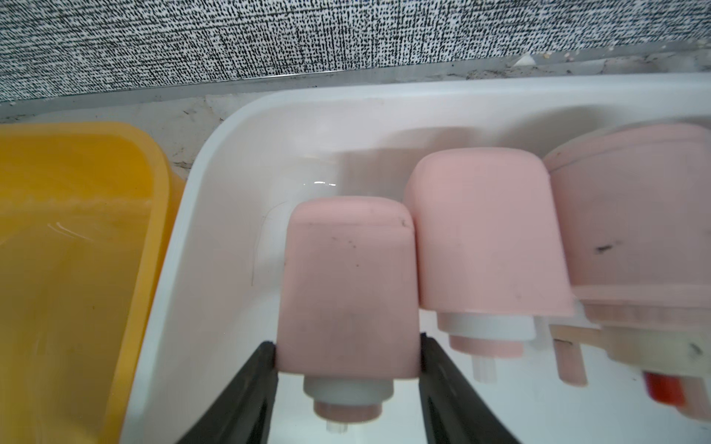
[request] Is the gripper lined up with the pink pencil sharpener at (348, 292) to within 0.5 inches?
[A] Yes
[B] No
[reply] B
